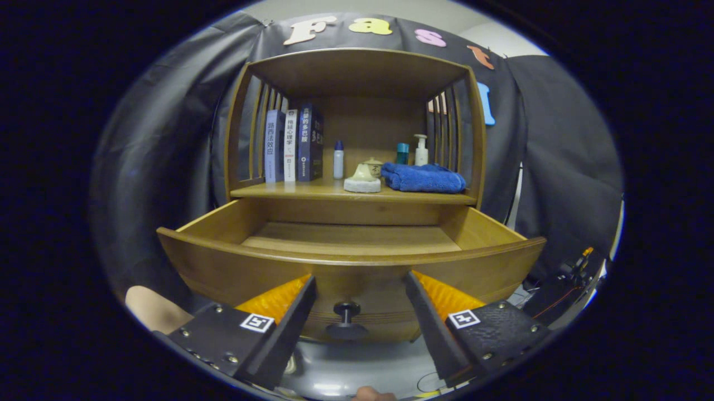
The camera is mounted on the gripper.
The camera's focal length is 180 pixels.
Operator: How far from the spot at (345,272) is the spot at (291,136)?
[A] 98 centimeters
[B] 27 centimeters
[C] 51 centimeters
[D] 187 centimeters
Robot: C
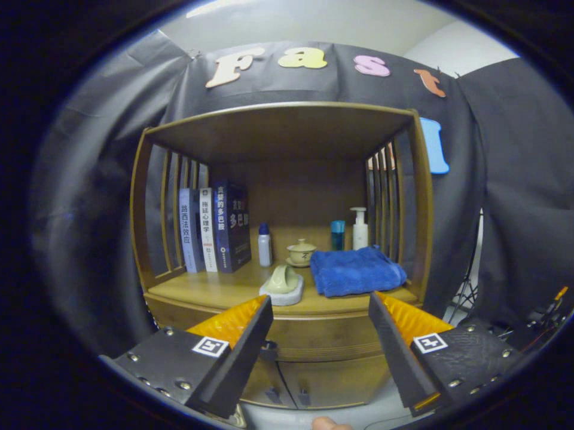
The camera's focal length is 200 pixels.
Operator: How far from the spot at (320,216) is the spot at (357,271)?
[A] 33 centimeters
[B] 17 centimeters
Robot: A
